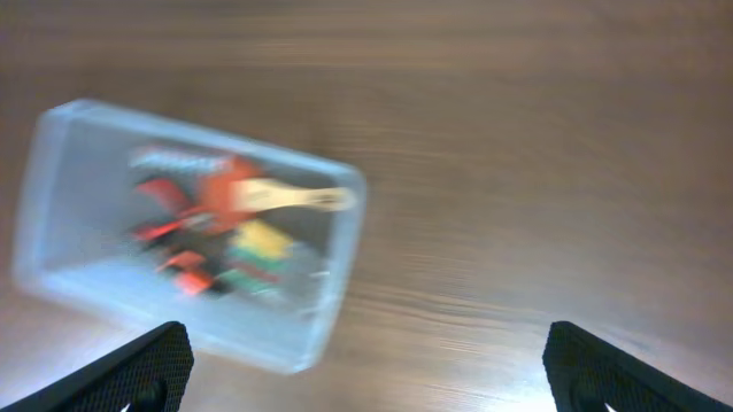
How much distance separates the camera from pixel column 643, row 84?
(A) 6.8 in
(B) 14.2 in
(B) 14.2 in
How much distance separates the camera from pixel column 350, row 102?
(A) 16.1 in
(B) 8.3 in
(A) 16.1 in
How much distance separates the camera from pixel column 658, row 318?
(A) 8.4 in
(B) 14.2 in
(B) 14.2 in
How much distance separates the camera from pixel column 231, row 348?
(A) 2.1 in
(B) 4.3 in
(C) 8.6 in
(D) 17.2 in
(D) 17.2 in
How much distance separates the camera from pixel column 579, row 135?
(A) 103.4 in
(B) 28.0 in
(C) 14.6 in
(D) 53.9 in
(C) 14.6 in
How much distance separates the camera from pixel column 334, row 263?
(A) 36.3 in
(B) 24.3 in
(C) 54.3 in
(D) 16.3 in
(D) 16.3 in
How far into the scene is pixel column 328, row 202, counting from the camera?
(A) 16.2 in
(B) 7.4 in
(A) 16.2 in
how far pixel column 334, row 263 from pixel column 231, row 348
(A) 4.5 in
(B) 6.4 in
(B) 6.4 in
